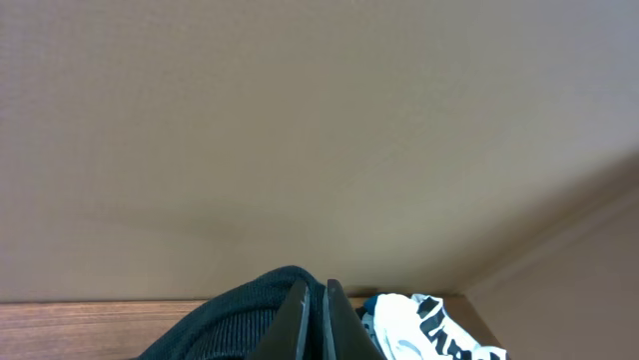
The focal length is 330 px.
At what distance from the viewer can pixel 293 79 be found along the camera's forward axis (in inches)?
12.18

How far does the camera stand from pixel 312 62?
0.301 meters

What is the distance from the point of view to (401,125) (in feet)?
1.280

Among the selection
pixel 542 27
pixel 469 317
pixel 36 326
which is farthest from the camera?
pixel 469 317

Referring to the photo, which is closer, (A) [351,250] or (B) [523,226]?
(A) [351,250]

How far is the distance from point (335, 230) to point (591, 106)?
0.414 metres

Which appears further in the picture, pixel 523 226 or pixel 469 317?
pixel 469 317

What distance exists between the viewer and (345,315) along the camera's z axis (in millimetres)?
70

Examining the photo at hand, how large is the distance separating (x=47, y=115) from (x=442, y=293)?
904 mm

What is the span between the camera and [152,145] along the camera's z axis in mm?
319

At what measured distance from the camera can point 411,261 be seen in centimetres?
67.4

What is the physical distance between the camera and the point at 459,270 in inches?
31.07

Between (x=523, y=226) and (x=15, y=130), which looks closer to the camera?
(x=15, y=130)

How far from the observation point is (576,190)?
65.2 cm

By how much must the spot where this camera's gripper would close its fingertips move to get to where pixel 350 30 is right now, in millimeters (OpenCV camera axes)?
(29, -168, 193)

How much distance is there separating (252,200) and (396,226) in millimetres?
268

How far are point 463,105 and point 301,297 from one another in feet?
1.243

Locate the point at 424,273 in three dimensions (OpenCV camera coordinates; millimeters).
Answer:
(241, 212, 742)

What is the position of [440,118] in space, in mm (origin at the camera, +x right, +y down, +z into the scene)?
(148, -77, 397)

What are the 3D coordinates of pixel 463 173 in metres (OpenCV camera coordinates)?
(0.221, -0.012, 0.497)

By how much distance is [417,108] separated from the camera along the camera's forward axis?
37.6 cm

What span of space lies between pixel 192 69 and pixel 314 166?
0.584 ft

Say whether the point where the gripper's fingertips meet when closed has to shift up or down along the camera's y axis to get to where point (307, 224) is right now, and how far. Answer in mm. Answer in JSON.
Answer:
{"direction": "down", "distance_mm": 31}

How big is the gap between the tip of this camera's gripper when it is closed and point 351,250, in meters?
0.487

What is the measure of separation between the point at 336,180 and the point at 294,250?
0.511 ft

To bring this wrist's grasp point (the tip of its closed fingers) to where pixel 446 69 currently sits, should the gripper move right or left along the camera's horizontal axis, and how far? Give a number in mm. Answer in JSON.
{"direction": "right", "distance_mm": 137}

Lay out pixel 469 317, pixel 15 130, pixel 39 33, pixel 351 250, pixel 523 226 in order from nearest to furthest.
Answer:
pixel 39 33
pixel 15 130
pixel 351 250
pixel 523 226
pixel 469 317
